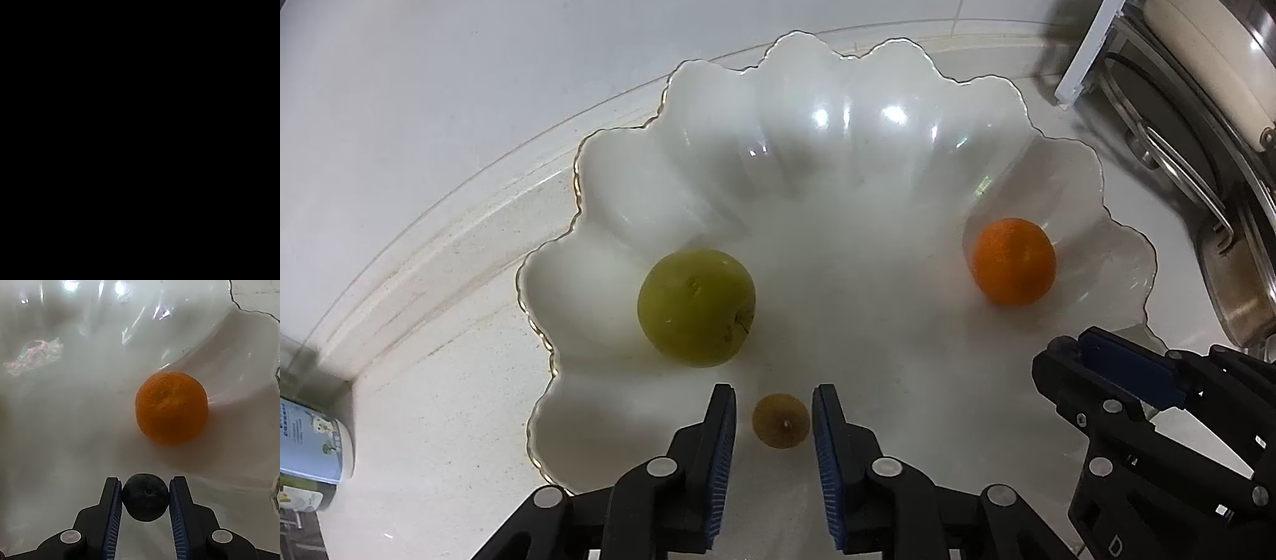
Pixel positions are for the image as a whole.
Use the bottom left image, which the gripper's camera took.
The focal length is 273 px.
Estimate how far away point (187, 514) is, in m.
0.09
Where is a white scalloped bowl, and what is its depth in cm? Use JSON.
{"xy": [97, 307], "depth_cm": 20.7}
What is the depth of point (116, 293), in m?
0.20
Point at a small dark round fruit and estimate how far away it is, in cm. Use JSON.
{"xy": [146, 497], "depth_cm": 11.5}
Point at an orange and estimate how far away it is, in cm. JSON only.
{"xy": [171, 407], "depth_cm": 15.2}
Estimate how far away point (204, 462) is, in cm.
16.2
